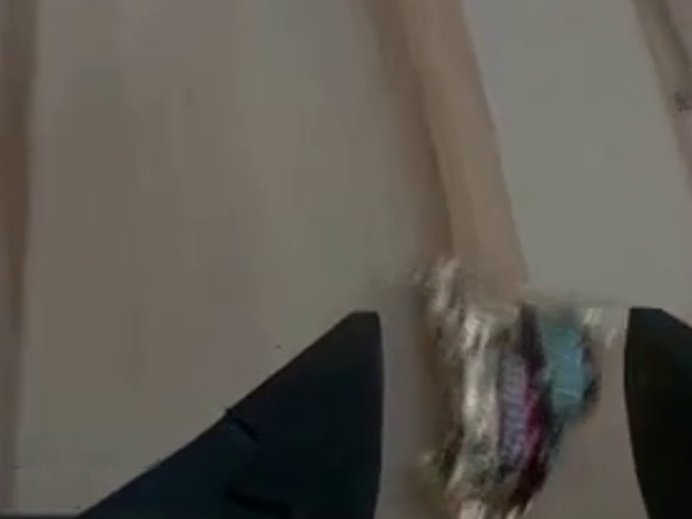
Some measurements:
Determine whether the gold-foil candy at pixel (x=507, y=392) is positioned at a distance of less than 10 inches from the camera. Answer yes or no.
Yes
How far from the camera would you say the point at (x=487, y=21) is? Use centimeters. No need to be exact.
18 centimeters
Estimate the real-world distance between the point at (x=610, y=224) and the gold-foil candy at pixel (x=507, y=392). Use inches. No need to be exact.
2 inches
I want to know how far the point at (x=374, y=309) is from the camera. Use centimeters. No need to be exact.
15 centimeters
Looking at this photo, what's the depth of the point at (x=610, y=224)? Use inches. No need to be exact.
7 inches
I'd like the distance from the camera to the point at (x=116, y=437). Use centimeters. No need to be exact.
14 centimeters
